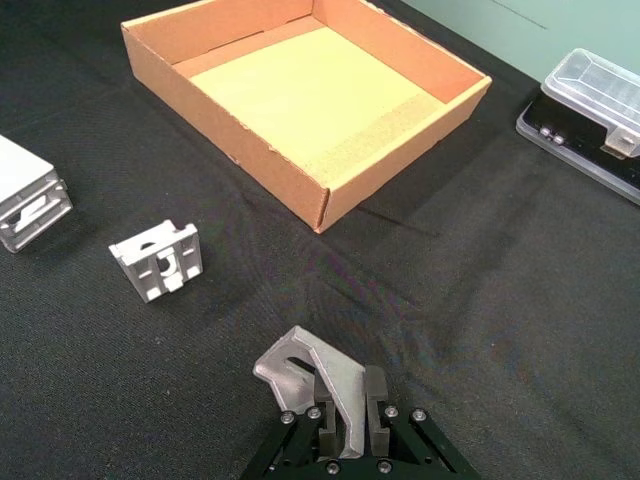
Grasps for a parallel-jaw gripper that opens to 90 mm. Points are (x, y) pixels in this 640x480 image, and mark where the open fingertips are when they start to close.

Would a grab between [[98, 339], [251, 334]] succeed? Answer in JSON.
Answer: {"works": false, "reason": "misses"}

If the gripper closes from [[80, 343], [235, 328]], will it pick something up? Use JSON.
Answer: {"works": false, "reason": "misses"}

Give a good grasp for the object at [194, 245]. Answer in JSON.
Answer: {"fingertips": [[93, 302], [235, 255]]}

